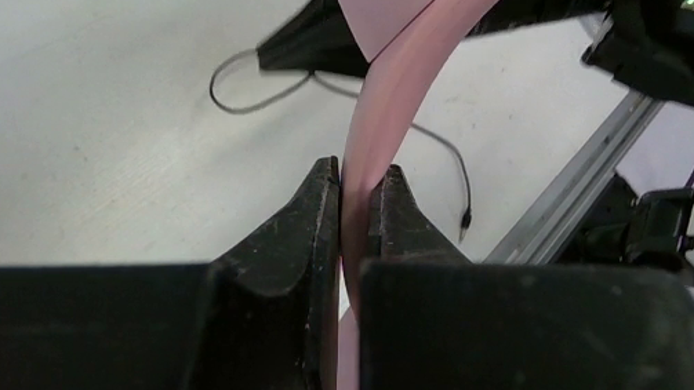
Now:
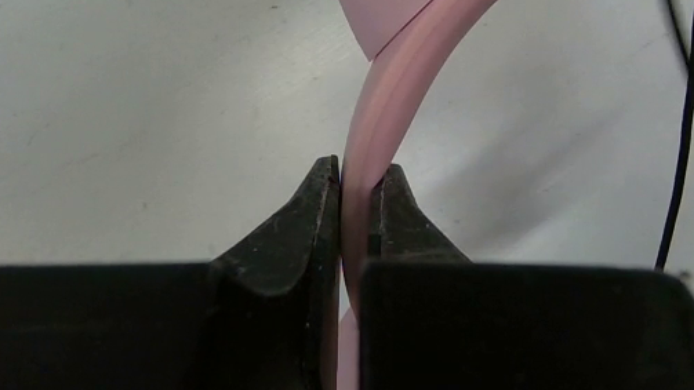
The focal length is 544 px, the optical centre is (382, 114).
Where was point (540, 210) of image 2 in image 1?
hidden
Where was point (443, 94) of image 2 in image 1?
[207, 213]
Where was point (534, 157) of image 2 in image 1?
hidden
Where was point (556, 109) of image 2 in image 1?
hidden
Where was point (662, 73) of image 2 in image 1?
hidden
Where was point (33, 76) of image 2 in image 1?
out of view
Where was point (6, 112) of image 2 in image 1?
out of view
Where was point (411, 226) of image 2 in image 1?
on the gripper
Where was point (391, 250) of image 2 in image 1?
on the gripper
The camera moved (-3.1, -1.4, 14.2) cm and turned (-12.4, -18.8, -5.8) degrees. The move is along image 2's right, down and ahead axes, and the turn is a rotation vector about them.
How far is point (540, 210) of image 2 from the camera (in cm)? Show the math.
In image 1: hidden, so can't triangulate
Estimated depth ≈ 33.4 cm
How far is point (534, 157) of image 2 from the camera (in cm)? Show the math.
In image 1: hidden, so can't triangulate
Estimated depth ≈ 33.5 cm
